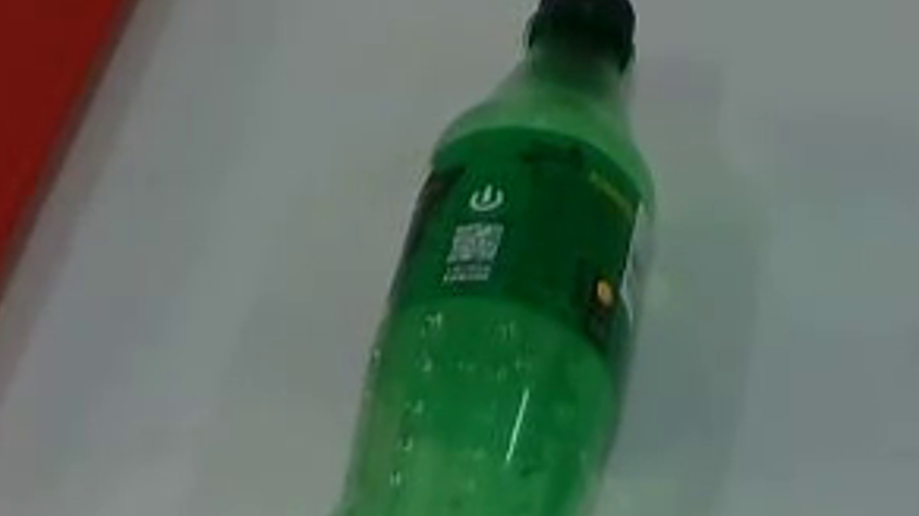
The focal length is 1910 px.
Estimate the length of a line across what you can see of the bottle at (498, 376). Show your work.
Physical size ≈ 6.0 cm
Endpoints: (375, 351), (618, 401)
Size in pixels = √((618 - 375)² + (401 - 351)²) = 248 px
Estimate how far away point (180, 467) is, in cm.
49.6
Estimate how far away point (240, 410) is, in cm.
50.8
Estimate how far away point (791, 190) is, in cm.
55.9
